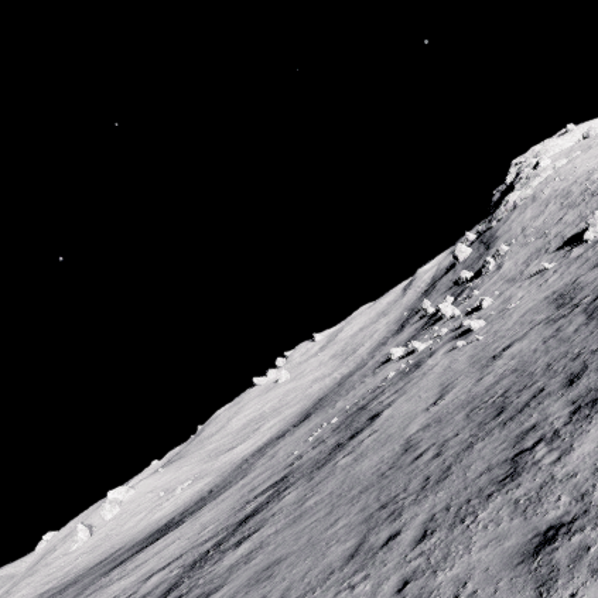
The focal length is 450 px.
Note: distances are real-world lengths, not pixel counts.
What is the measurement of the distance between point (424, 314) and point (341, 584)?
58311 mm

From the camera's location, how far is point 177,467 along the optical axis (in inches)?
2820

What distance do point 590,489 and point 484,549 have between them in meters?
2.00

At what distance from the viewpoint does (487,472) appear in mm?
9721

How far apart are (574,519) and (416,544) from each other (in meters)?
3.42

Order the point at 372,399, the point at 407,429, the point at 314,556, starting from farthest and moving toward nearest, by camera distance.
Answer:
the point at 372,399 → the point at 407,429 → the point at 314,556

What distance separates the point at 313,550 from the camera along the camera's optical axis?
12153 mm

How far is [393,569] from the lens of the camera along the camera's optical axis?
857 cm

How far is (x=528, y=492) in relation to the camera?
7932 millimetres

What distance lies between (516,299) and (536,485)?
24.9m

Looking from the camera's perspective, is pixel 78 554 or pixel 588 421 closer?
pixel 588 421

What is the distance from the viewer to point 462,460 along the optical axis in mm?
11227

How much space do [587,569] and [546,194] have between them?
71.6 meters

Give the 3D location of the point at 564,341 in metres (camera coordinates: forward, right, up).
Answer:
(14.83, 9.24, -1.50)

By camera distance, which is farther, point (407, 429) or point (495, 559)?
point (407, 429)

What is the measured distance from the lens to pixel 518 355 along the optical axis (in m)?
17.0

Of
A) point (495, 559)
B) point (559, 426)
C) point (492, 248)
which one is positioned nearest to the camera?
point (495, 559)

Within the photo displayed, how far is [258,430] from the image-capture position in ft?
238

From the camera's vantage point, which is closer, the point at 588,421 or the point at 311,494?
the point at 588,421

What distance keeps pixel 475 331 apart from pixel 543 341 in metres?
12.5

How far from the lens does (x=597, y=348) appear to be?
40.3 ft

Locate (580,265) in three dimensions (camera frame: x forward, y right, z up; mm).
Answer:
(26582, 17497, 2049)

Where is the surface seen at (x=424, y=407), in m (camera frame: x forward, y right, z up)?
(18.94, 5.49, -4.74)
